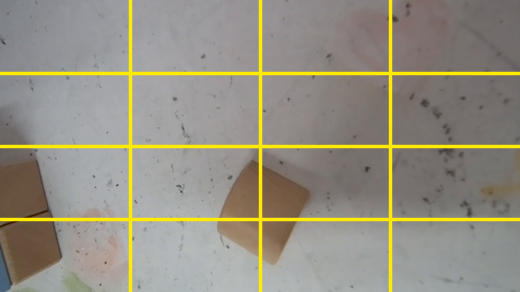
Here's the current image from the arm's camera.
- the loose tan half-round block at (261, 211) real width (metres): 0.029
